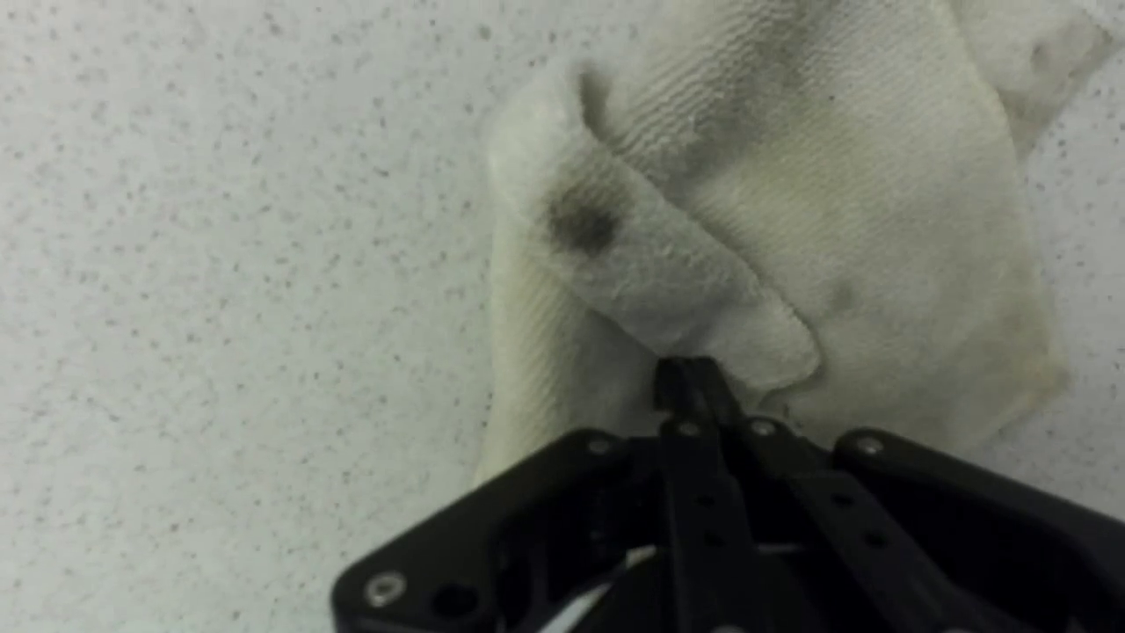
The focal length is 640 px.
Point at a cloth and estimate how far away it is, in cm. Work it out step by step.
Position in the image: (756, 183)
Endpoints: (494, 240), (1031, 240)
Size in pixels = 1031 - 494 = 537 px
Actual size ~ 14.1 cm
Distance from the camera = focal length * actual size / size in pixels = 640 * 14.1 / 537 = 16.8 cm
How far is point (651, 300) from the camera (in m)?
0.15
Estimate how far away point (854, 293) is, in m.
0.17
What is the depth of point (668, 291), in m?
0.15
